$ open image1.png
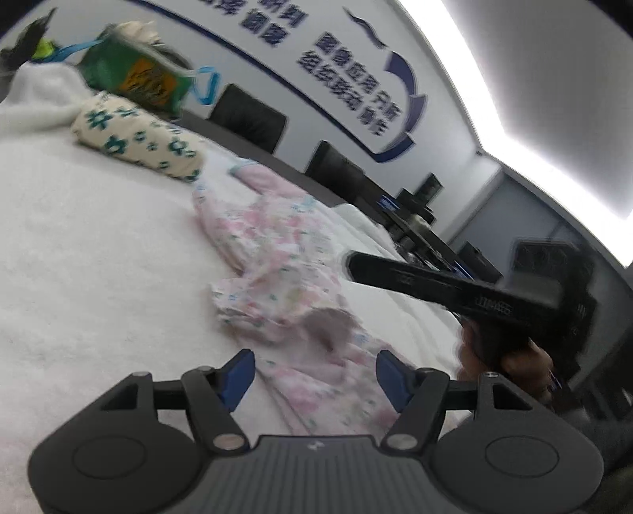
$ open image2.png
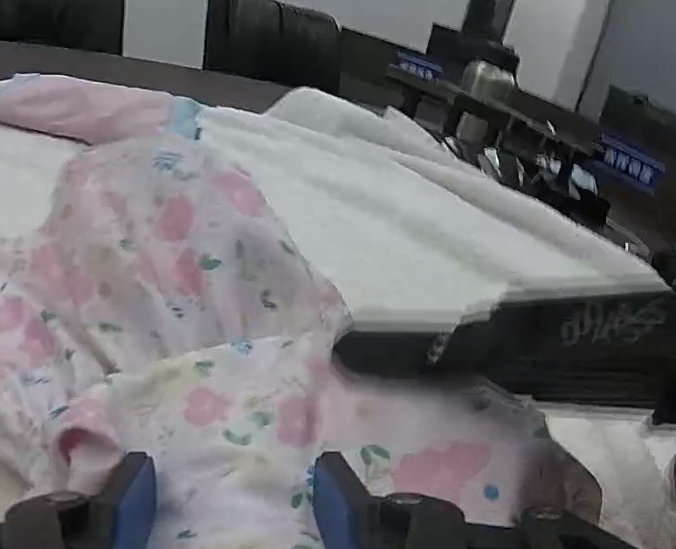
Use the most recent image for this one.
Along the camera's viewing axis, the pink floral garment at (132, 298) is 20.0 centimetres out.
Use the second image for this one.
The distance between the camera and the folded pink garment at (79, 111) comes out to 46.8 centimetres.
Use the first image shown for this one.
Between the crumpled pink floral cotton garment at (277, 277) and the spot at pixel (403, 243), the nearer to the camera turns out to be the crumpled pink floral cotton garment at (277, 277).
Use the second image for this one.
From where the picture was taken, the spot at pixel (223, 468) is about 14.3 centimetres away.
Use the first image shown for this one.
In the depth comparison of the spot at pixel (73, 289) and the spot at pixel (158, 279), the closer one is the spot at pixel (73, 289).
